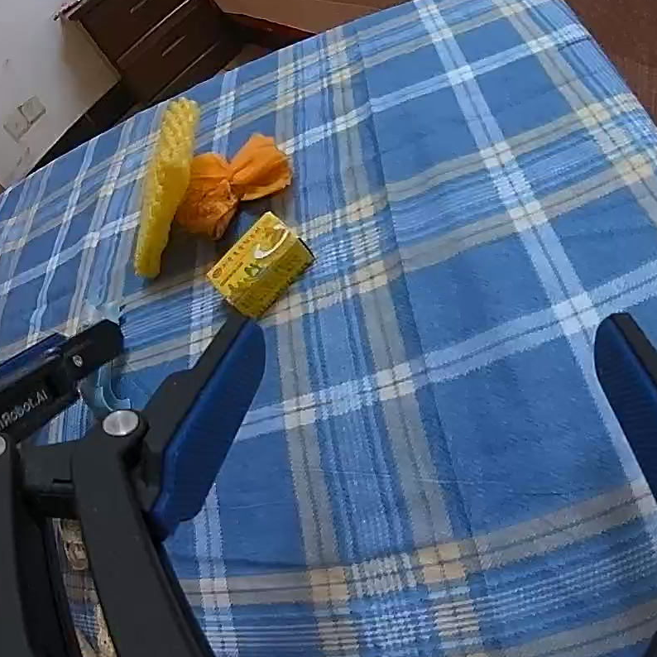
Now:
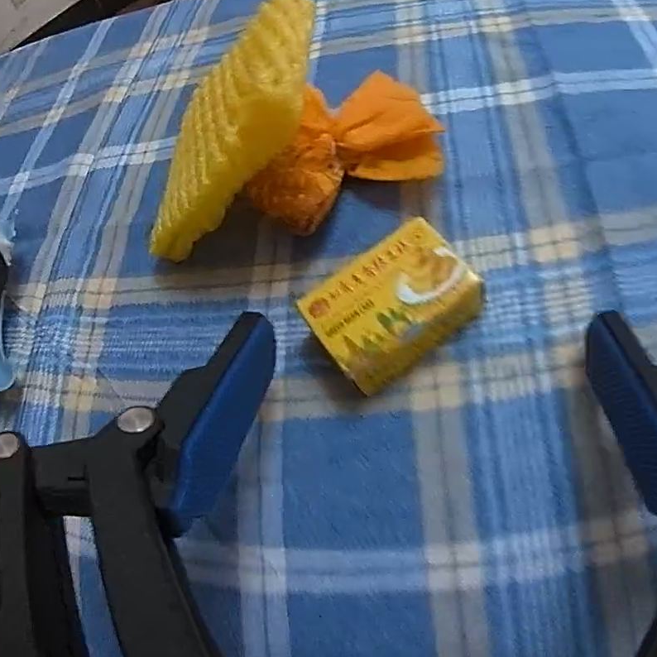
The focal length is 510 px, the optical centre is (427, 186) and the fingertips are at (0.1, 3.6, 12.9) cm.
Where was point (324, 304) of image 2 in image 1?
[219, 270]
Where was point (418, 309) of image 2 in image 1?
[264, 260]
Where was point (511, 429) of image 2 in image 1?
[329, 324]
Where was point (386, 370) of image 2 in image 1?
[253, 299]
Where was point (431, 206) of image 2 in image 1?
[289, 206]
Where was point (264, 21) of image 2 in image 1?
[166, 122]
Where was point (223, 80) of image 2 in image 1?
[155, 162]
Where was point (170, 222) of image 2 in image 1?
[141, 251]
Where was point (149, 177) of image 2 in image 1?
[134, 235]
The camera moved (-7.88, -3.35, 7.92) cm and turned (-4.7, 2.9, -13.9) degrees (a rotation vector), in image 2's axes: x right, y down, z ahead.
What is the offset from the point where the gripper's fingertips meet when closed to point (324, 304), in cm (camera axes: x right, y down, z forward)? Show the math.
In image 1: (219, 270)
Lens distortion: too large to triangulate
Estimated depth ≈ 12.3 cm
Right of the camera ≈ -2.6 cm
Down from the camera ≈ 3.0 cm
Offset = (right, down, depth) - fingertips = (-2.6, 3.0, 12.3) - (0.1, 3.6, 12.9) = (-2.7, -0.6, -0.6) cm
If I closed now, would that point be between the fingertips? maybe
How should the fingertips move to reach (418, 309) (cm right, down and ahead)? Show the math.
In image 1: (264, 260)
Lens distortion: small
With the camera's turn undone = (264, 260) rotated by (4.7, -2.9, 13.9) degrees = (228, 174)
Parallax in x = 228 - 418 = -190 px
Pixels from centre = 228 - 427 = -199 px
Depth = (focal length · move right - pixels from centre · move ahead) / parallax = (510 · (-7.88) - (-199) · 7.92) / (-190) = (-4018.8 - (-1576.08)) / (-190) = -2442.72 / (-190) = 12.9 cm
Right of the camera = (x - centre x) · depth / focal length = (418 - 427) · 12.9 / 510 = -0.2 cm
Down from the camera = (y - centre y) · depth / focal length = (309 - 186) · 12.9 / 510 = 3.1 cm
Offset = (right, down, depth) - fingertips = (-0.2, 3.1, 12.9) - (0.1, 3.6, 12.9) = (-0.3, -0.5, 0.0) cm
If I closed now, would that point be between the fingertips? yes
